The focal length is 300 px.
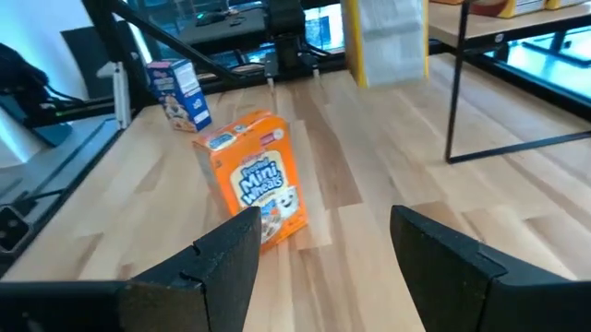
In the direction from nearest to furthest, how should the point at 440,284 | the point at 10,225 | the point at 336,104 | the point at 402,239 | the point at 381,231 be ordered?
the point at 440,284 < the point at 402,239 < the point at 381,231 < the point at 10,225 < the point at 336,104

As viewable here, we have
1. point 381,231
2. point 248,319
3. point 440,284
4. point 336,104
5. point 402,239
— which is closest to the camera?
point 440,284

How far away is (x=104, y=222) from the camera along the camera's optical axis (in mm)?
376

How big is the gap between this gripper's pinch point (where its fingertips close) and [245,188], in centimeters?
15.9

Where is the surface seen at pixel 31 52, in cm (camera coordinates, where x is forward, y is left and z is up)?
(272.6, 247.7, 105.1)

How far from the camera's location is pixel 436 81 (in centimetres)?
57.7

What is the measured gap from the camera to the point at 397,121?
47.3cm

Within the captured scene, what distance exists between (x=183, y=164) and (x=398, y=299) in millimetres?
362

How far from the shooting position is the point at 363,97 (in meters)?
0.565

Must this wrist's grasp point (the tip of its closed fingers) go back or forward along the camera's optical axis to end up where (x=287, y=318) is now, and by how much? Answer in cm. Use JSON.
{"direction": "forward", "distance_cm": 13.2}

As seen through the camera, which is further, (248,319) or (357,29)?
(248,319)

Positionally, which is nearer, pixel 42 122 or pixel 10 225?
pixel 10 225

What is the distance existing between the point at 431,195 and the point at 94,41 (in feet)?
11.834

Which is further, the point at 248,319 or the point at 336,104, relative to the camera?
the point at 336,104

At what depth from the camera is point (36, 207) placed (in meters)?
0.393

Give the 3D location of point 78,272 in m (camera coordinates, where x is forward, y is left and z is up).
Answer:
(0.315, 0.238, -0.113)

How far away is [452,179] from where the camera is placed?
1.128 feet

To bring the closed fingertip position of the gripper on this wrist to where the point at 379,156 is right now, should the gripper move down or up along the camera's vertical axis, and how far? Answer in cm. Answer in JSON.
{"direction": "up", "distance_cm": 3.2}

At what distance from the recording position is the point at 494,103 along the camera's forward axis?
0.472 meters

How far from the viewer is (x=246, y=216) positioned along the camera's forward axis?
0.316ft

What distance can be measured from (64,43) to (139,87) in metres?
3.283

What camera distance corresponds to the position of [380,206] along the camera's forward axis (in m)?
0.327

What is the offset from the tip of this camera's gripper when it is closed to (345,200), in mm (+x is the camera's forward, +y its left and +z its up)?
(235, -40, -20)

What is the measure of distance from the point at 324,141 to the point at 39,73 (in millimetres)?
682

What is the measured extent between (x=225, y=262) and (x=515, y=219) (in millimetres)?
312

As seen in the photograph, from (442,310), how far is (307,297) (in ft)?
0.647

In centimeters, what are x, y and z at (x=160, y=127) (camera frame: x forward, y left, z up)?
(59.6, 28.2, 7.8)
